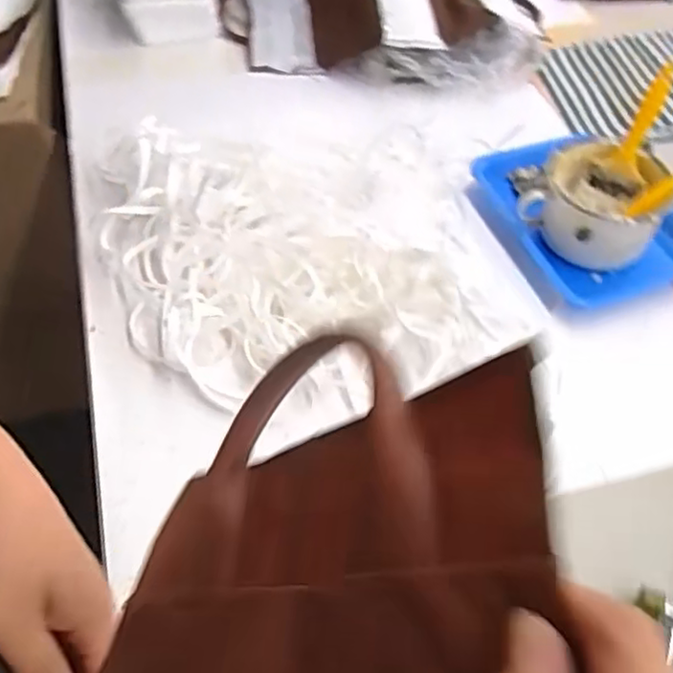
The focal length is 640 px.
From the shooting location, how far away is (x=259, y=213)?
78.1cm

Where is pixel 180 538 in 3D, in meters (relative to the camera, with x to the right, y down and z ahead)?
(-0.071, 0.095, 0.304)

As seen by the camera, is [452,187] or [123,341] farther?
[452,187]

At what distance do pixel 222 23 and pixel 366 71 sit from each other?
0.938 ft

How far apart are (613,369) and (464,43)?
2.063ft

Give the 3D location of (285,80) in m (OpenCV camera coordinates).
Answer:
(-0.073, -0.397, 1.051)

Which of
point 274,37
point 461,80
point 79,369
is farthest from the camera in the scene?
point 79,369

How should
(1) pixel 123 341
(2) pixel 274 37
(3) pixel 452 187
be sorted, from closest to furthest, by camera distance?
(1) pixel 123 341 → (3) pixel 452 187 → (2) pixel 274 37

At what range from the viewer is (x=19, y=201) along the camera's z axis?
1.123 meters

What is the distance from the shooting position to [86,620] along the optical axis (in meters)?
0.302

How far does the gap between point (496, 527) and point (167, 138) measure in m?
0.743

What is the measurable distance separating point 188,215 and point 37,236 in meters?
0.508

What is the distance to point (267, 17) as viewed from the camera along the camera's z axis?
114.7cm

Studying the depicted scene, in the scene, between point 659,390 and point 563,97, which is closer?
point 659,390

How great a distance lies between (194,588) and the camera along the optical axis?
0.261 m

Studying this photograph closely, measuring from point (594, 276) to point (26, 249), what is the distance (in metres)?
0.932

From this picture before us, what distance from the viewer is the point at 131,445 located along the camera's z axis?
62.0 centimetres

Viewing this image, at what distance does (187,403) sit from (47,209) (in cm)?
63.3

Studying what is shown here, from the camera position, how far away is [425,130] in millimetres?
913

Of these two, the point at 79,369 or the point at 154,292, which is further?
the point at 79,369

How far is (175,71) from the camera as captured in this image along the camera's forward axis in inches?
42.30

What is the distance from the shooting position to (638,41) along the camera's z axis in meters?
1.081

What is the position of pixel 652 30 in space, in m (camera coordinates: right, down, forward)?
(0.572, -0.551, 1.125)
